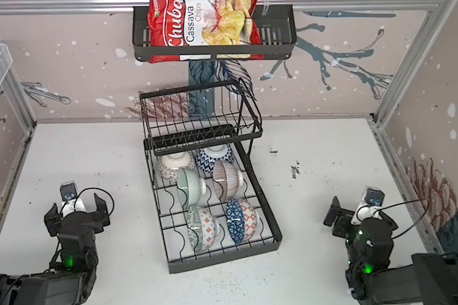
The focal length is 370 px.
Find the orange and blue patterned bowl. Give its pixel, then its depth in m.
(207, 157), 1.048 m
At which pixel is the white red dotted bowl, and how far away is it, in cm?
(173, 163), 103.3 cm
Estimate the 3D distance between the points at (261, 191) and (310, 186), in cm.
18.9
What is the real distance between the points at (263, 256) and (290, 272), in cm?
7.4
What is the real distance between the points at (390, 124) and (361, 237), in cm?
68.0
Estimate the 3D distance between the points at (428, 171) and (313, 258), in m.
0.441
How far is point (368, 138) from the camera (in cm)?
120.2
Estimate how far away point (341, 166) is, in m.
1.111
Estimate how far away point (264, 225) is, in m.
0.961
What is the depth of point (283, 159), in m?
1.124
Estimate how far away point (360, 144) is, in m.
1.175
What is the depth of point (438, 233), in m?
1.003
